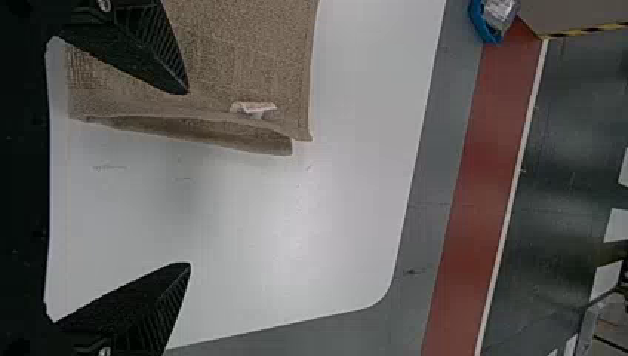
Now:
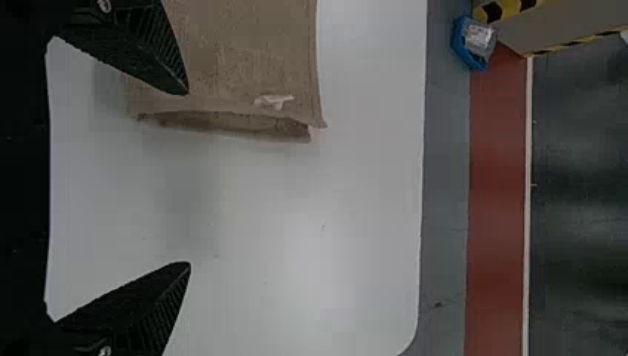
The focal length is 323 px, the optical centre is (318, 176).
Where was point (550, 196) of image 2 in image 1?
[537, 183]
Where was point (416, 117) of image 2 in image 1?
[423, 70]
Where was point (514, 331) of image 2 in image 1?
[478, 305]
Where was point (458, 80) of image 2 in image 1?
[469, 52]
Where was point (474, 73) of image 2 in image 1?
[487, 46]
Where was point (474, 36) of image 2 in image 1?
[494, 6]
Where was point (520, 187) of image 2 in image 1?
[510, 171]
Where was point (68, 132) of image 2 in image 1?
hidden
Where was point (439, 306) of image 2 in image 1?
[411, 273]
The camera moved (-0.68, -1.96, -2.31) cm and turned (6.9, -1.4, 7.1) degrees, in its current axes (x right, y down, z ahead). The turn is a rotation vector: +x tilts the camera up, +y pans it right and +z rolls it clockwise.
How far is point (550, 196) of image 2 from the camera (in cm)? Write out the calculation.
Same point in image 1: (537, 183)
Lens distortion: small
Without the rotation = (537, 183) rotated by (-6.9, 1.4, -7.1) degrees = (551, 194)
Disparity in y = 194 − 196 = -2 px, too small to triangulate
Estimated depth ≈ 285.0 cm
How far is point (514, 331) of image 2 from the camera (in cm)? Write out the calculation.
Same point in image 1: (478, 305)
Lens distortion: small
Without the rotation = (478, 305) rotated by (-6.9, 1.4, -7.1) degrees = (515, 331)
Disparity in x = 515 − 514 = 1 px, too small to triangulate
Estimated depth ≈ 239.7 cm
